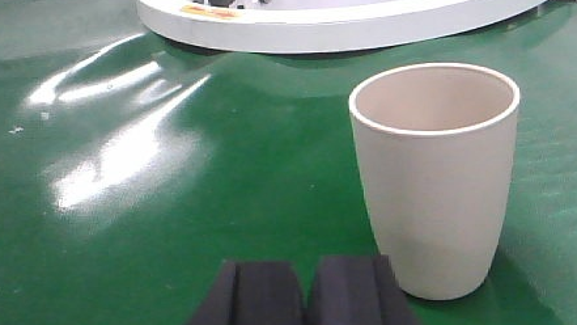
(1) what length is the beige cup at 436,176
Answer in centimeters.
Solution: 11.8 cm
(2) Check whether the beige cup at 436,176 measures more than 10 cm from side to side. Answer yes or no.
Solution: No
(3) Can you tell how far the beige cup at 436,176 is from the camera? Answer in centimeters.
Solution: 28.0 cm
